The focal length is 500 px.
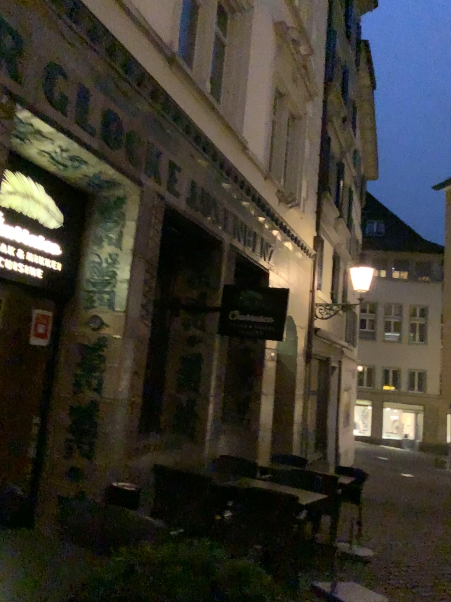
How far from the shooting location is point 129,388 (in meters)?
4.20

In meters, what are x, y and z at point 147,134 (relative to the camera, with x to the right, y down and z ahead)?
(-0.70, -1.47, 4.54)

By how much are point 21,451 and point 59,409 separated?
614 mm

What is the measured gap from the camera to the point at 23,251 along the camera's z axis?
12.4 ft

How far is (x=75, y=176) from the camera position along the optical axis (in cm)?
393

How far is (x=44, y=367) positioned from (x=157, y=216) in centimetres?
170

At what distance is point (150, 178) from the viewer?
4.59 m

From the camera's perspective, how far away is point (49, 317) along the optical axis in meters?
4.37

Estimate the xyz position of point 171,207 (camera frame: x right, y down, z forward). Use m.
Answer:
(-0.52, -0.86, 4.88)

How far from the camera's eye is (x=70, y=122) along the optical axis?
11.8 ft

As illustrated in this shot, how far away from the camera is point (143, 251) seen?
4426 mm

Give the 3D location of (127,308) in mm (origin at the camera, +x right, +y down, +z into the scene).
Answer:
(-828, 115, 4199)

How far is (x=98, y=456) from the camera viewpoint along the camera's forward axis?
4.17 metres

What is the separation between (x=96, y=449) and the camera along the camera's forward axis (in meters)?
4.16

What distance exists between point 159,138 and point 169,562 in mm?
4049
